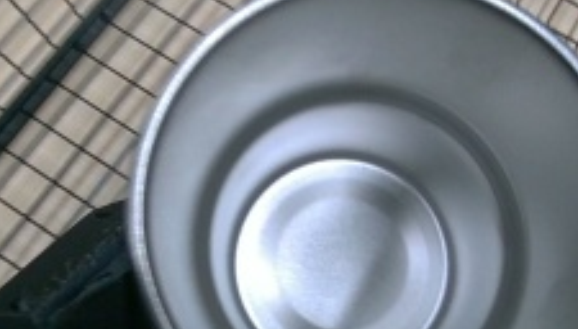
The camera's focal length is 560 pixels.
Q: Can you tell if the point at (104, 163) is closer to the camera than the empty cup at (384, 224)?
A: No
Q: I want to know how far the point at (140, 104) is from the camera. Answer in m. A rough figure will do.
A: Depth: 0.19 m.
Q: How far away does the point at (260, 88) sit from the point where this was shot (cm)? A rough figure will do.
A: About 9 cm.
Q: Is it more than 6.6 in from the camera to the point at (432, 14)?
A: No
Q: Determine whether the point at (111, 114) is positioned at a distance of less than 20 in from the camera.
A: Yes
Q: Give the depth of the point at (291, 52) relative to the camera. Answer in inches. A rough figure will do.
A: That's 3 in.
